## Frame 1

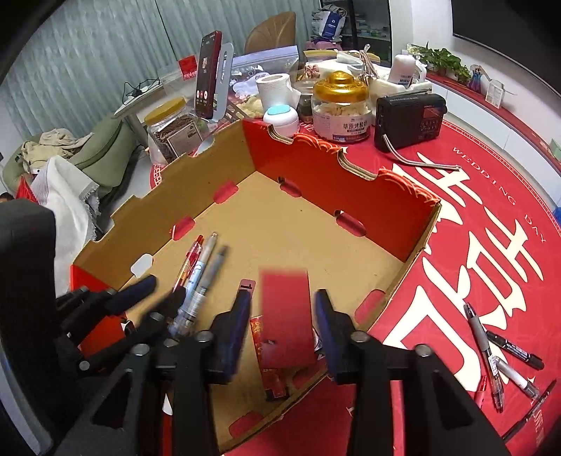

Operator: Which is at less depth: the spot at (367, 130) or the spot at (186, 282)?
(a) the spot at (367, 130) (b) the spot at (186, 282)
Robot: b
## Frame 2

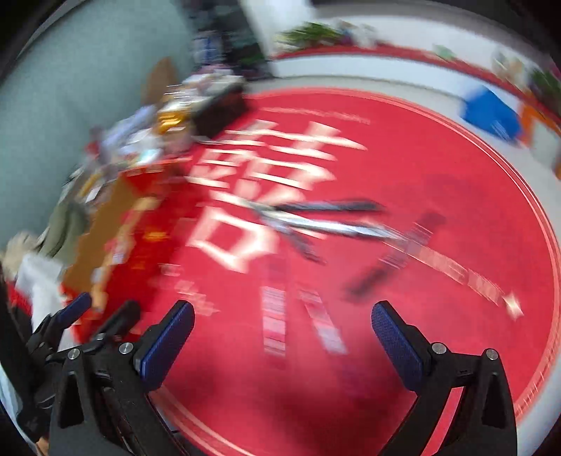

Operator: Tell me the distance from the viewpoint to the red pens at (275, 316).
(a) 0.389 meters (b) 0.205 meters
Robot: b
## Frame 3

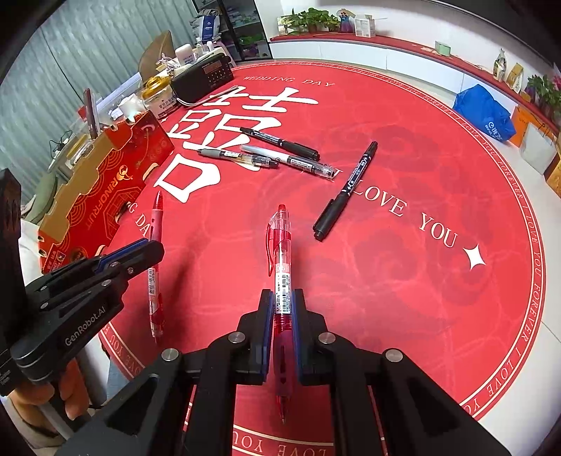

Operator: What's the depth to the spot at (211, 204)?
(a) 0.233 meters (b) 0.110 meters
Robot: a
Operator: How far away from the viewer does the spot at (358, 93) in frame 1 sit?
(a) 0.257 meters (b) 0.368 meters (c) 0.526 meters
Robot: a
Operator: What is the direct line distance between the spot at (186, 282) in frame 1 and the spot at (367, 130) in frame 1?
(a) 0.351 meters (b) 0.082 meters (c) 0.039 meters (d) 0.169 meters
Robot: a
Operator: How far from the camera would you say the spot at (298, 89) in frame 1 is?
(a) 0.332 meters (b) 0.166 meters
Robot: a
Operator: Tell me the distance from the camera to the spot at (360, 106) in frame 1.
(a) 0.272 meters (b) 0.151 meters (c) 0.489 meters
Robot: a
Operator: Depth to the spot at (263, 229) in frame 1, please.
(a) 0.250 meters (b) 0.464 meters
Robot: a
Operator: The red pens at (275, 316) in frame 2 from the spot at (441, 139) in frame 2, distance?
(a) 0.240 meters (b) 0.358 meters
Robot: b
